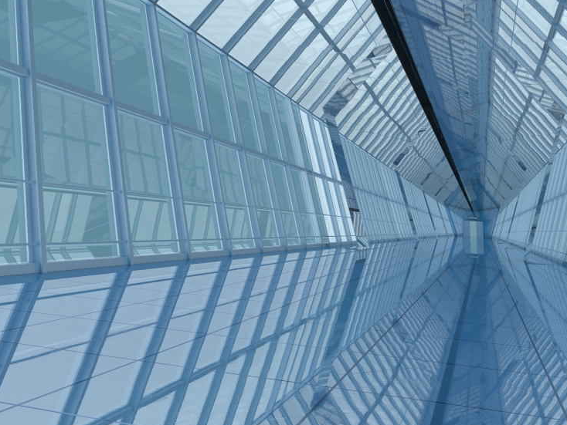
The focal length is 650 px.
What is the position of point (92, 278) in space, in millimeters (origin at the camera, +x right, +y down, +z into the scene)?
(-2012, 648, 7533)

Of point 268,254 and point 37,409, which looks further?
point 268,254

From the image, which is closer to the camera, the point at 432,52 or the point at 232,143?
the point at 432,52

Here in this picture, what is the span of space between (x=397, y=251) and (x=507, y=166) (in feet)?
54.3

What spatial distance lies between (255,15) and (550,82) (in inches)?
311

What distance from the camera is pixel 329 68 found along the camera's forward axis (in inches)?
562

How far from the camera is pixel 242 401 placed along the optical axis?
3.14 m

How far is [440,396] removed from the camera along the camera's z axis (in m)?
3.49

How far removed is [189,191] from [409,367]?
97.2 ft

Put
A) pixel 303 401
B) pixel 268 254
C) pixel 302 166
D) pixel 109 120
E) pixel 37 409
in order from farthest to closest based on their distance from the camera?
pixel 302 166 → pixel 268 254 → pixel 109 120 → pixel 303 401 → pixel 37 409

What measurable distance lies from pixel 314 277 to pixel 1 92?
3855cm

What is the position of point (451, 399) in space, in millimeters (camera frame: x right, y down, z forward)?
(761, 796, 3433)

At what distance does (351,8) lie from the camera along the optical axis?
902 cm

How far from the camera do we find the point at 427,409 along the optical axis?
10.6 ft

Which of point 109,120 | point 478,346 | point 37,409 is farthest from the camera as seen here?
point 109,120

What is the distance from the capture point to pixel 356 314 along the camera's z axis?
244 inches

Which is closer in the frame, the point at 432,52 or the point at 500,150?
the point at 432,52

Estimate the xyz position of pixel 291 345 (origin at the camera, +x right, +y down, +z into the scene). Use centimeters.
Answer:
(5, 76, 449)

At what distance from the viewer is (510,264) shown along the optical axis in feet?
58.7

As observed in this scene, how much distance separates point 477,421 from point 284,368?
1.08 meters

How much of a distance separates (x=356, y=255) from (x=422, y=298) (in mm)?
9142

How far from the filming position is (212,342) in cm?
440

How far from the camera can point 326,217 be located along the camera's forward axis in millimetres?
21755
